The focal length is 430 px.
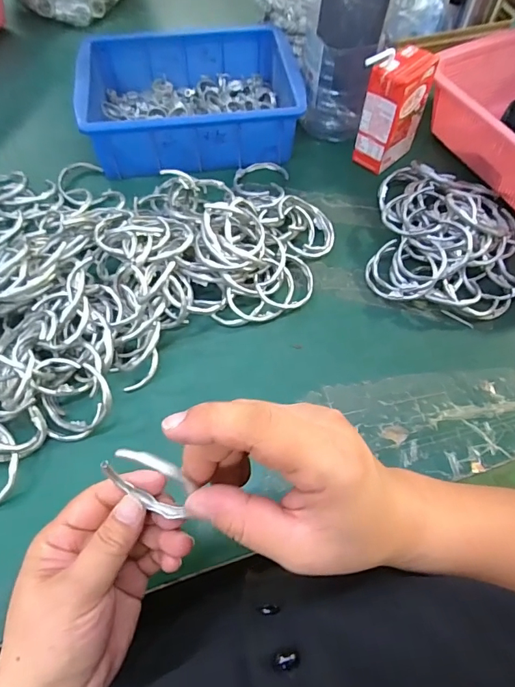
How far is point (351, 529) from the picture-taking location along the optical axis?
17.9 centimetres

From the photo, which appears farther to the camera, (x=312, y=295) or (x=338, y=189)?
(x=338, y=189)

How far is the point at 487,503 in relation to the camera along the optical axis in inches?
9.47

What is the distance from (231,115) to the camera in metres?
0.45

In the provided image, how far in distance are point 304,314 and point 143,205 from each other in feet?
0.72

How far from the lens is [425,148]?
1.723 feet

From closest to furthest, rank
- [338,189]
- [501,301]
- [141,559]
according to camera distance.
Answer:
1. [141,559]
2. [501,301]
3. [338,189]

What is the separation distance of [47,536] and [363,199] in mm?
435

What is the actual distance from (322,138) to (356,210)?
0.424 feet

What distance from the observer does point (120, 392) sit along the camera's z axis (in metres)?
0.37

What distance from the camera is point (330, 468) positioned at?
169 mm

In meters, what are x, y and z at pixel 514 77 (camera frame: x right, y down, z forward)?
(0.333, -0.345, 0.551)

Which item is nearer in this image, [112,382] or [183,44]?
[112,382]

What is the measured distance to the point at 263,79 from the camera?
562 mm

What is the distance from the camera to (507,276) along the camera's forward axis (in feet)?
1.36

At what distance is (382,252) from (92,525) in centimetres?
34.7

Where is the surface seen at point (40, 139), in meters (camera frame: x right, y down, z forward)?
(-0.279, -0.263, 0.548)

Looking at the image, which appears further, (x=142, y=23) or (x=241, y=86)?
(x=142, y=23)

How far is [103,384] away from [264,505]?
18.7 cm

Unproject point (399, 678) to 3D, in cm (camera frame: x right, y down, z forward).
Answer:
(5.4, 12.6, 16.0)

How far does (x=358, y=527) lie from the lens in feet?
0.59

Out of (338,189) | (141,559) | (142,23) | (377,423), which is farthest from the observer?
(142,23)

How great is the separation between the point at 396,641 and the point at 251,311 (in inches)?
11.05
